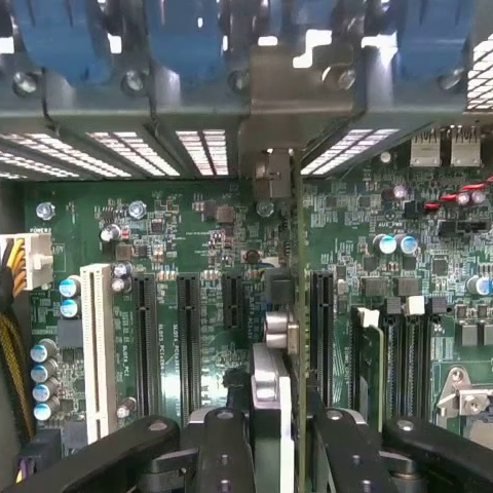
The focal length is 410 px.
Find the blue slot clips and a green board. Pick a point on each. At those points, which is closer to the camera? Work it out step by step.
Blue slot clips: at (178, 41), depth ≈ 6.5 cm
Green board: at (198, 247), depth ≈ 18.8 cm
Compare the depths: 6.5 < 18.8
Answer: blue slot clips
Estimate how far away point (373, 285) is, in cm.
18.8
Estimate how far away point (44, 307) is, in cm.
18.7
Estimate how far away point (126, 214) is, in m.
0.186
